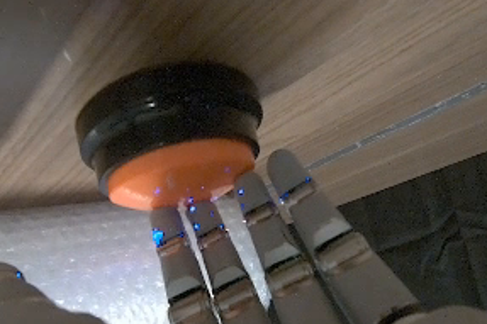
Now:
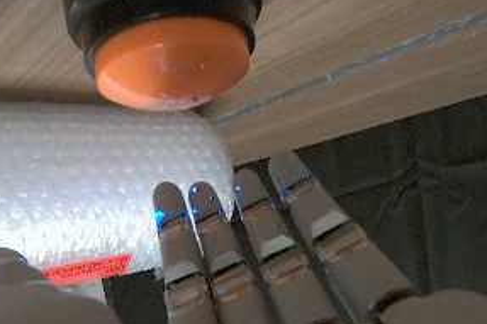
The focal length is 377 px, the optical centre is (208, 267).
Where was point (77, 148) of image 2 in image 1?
[112, 246]
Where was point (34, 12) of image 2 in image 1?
[69, 128]
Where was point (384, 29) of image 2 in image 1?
[416, 95]
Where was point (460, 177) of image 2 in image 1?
out of view
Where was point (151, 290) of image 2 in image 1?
out of view
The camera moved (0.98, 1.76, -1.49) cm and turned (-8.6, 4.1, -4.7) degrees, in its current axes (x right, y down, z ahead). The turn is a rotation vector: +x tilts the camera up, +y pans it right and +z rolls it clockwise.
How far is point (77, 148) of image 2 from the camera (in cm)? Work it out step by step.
In image 1: (112, 246)
Lens distortion: small, but non-square pixels can throw off triangulation
Estimated depth ≈ 24.7 cm
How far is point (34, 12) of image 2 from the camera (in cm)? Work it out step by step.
In image 1: (69, 128)
Lens distortion: small, but non-square pixels can throw off triangulation
Estimated depth ≈ 16.8 cm
